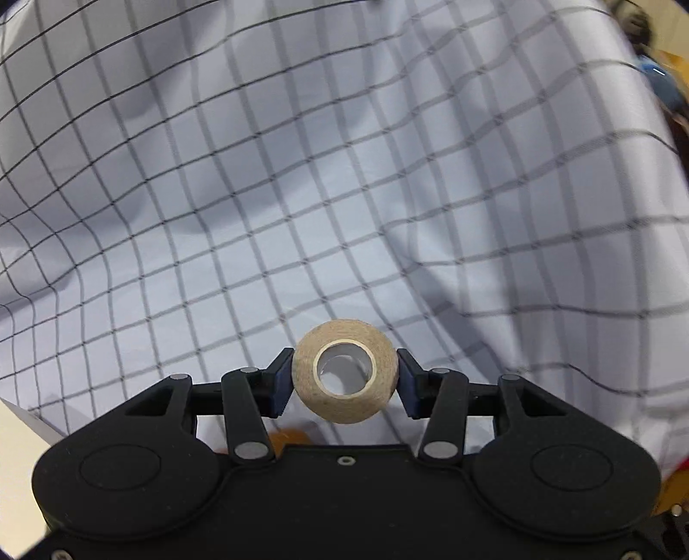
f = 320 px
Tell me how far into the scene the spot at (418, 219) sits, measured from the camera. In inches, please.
Looks like 9.1 inches.

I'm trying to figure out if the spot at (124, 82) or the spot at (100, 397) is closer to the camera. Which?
I'd say the spot at (124, 82).

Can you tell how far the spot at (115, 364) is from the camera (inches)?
Somewhere near 7.7 inches.

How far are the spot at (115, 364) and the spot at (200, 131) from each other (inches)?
Looks like 7.4 inches.

